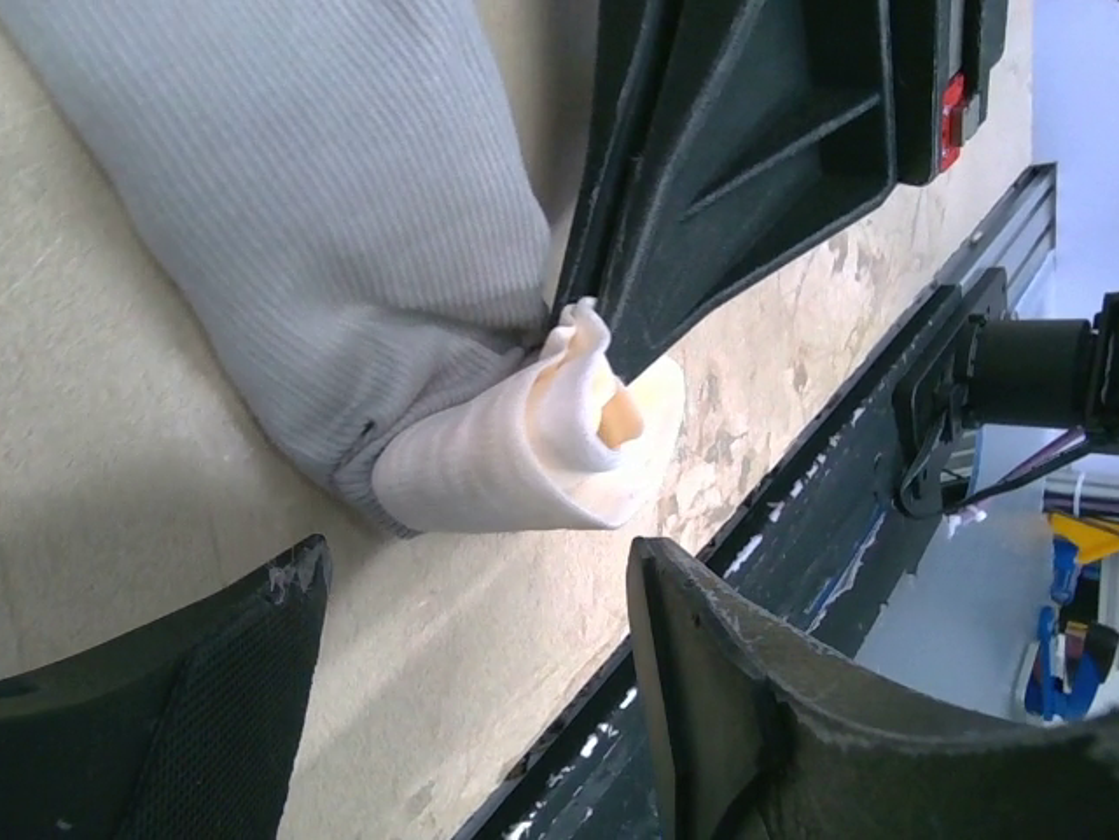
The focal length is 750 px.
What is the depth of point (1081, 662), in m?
0.768
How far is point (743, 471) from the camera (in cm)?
28.6
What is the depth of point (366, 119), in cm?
12.7
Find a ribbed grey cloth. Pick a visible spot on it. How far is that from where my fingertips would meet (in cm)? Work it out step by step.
Where the fingertips would meet: at (494, 554), depth ≈ 14.8 cm
Ribbed grey cloth: at (292, 123), depth ≈ 12.1 cm
Ahead = object depth - fingertip depth = 12.1 - 14.8 = -2.7 cm
Right of the fingertips ≈ -3.1 cm
Down from the fingertips ≈ -7.4 cm
Straight-line distance = √(ahead² + right² + down²) = √((-2.7)² + (-3.1)² + (-7.4)²) = 8.5 cm
